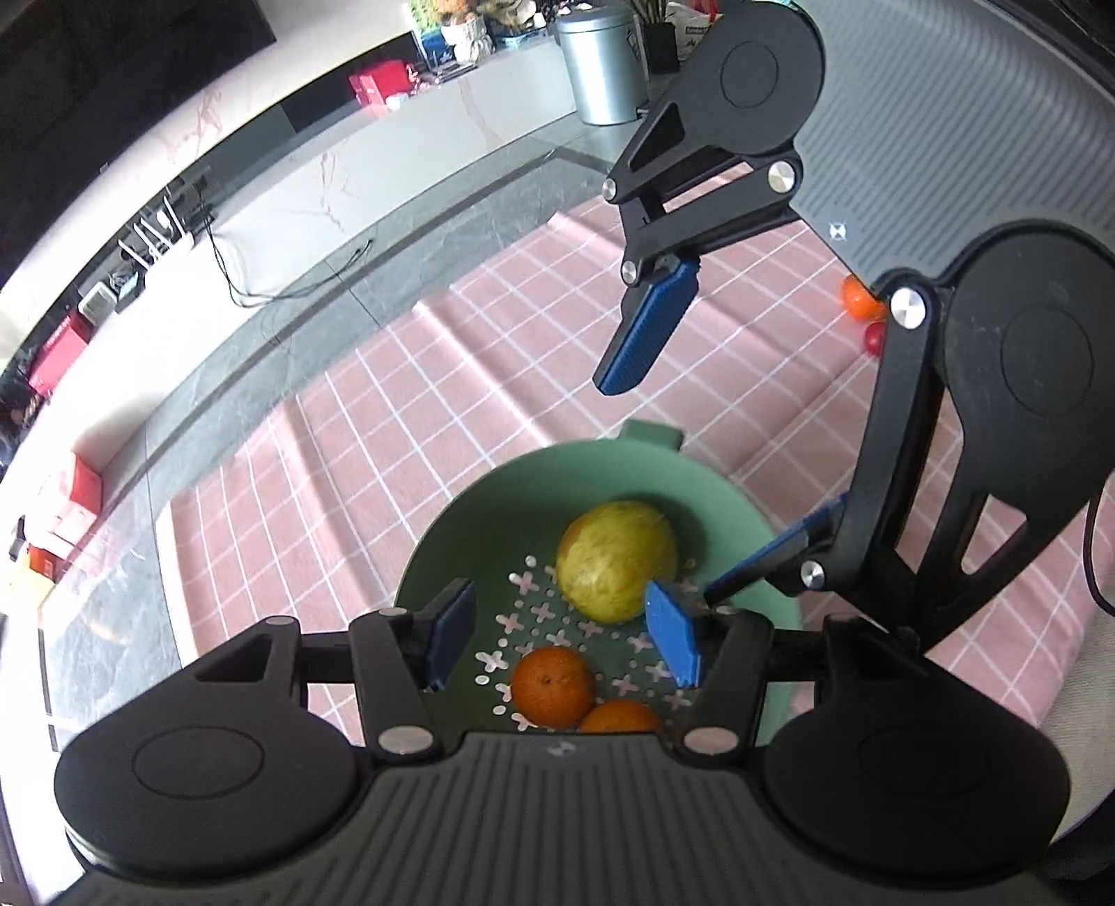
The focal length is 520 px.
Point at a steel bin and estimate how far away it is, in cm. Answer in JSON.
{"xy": [602, 67], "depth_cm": 126.0}
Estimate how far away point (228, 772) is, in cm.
4.3
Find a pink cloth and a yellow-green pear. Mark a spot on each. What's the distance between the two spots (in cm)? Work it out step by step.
Pink cloth: pixel (433, 433), depth ≈ 41.9 cm
Yellow-green pear: pixel (617, 561), depth ≈ 27.0 cm
Gap across the image ≈ 15.5 cm
Depth gap = 41.9 - 27.0 = 14.9 cm
Total distance = √(gap across the image² + depth gap²) = √(15.5² + 14.9²) = 21.5 cm
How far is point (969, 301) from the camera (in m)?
0.064
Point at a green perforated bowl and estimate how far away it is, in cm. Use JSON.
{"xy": [481, 516], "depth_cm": 28.9}
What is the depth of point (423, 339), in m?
0.481
